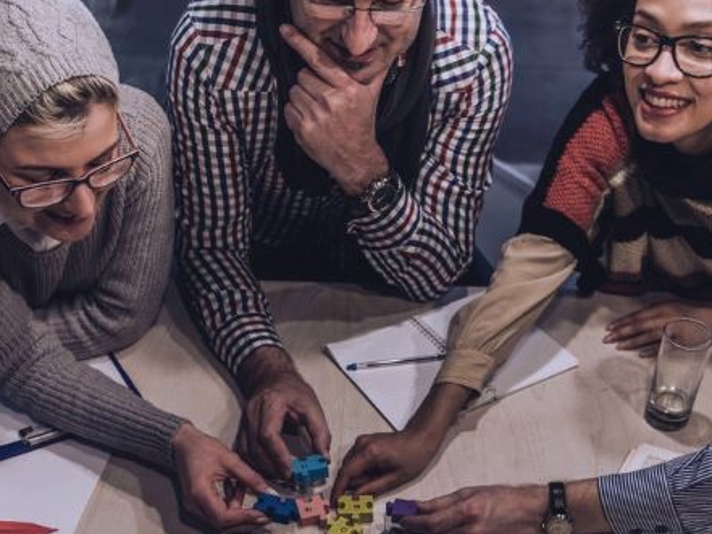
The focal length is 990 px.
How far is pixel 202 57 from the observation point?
1.84m

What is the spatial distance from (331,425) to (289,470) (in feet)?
0.50

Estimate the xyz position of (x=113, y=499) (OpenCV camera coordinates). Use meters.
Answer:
(-0.38, 0.37, 1.57)

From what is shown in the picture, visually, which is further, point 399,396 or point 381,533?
point 399,396

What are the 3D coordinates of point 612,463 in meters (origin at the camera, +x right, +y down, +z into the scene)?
(0.43, 0.33, 1.63)

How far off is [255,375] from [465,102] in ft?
2.18

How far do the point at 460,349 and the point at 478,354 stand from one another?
3 centimetres

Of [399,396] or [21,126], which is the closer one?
[21,126]

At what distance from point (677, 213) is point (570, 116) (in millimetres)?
288

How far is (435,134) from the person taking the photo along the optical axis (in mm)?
1951

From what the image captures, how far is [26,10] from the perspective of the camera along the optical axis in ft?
4.91

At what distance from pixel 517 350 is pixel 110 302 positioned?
0.76 meters

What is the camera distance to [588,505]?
4.90 ft

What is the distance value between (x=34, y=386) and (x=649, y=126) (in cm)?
118

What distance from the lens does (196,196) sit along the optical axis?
1917 mm

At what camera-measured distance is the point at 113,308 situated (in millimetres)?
1838

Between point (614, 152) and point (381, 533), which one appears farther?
point (614, 152)

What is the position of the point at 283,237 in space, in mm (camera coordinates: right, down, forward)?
(-159, -63, 2202)

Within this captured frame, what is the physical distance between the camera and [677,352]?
1.71 metres

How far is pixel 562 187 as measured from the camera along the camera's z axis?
1919mm

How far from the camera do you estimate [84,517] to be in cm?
153
